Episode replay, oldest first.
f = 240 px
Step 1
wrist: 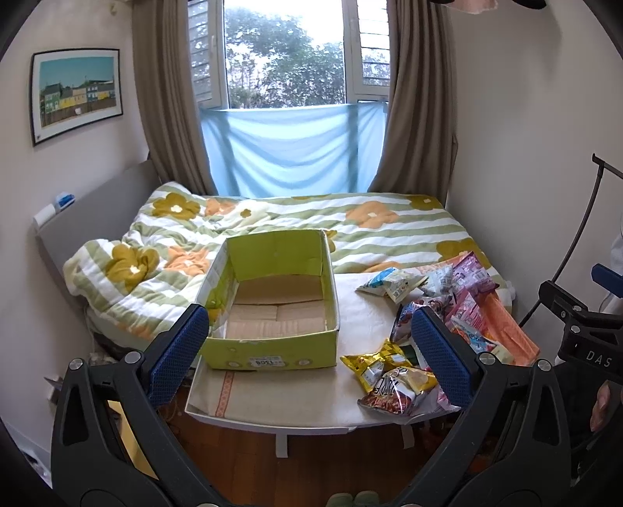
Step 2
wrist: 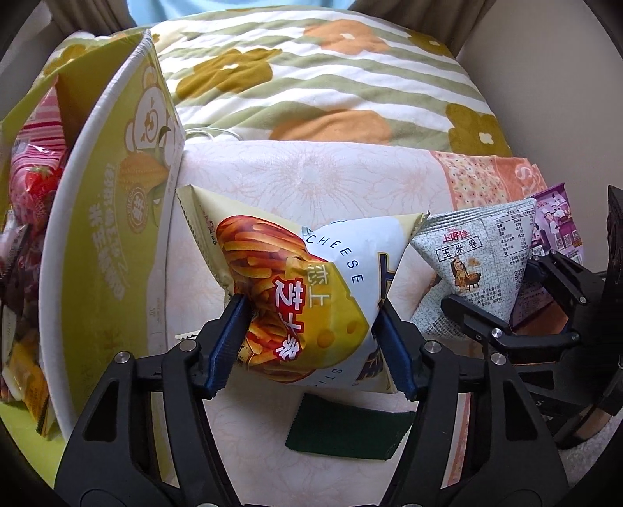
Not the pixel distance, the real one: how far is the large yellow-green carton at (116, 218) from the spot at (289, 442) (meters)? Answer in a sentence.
From the large yellow-green carton at (116, 218) to the spot at (289, 442) it is 0.191 m.
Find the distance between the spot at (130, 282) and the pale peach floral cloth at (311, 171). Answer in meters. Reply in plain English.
Straight-line distance, the spot at (130, 282) to the pale peach floral cloth at (311, 171): 0.165 m.
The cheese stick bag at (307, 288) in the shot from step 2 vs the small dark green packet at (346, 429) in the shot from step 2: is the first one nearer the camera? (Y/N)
Y
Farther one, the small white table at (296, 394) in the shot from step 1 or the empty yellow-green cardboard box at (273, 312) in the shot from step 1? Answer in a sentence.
Comparing the empty yellow-green cardboard box at (273, 312) in the shot from step 1 and the small white table at (296, 394) in the shot from step 1, the more distant object is the empty yellow-green cardboard box.
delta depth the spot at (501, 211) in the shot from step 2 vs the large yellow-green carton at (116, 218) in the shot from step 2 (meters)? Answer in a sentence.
Relative to the large yellow-green carton at (116, 218) in the shot from step 2, the spot at (501, 211) in the shot from step 2 is further back by 0.049 m.
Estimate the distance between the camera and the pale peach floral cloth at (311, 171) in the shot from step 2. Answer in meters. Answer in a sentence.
The z-distance from the camera to the pale peach floral cloth at (311, 171) in the shot from step 2 is 0.205 m.
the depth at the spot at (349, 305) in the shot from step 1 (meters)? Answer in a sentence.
From where the picture was taken, the spot at (349, 305) in the shot from step 1 is about 0.544 m away.
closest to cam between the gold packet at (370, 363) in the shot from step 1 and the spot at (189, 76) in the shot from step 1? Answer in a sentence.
Looking at the gold packet at (370, 363) in the shot from step 1 and the spot at (189, 76) in the shot from step 1, what sits nearer the lens is the gold packet at (370, 363) in the shot from step 1.
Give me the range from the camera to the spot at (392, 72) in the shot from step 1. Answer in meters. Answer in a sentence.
Looking through the camera, the spot at (392, 72) in the shot from step 1 is about 1.152 m away.
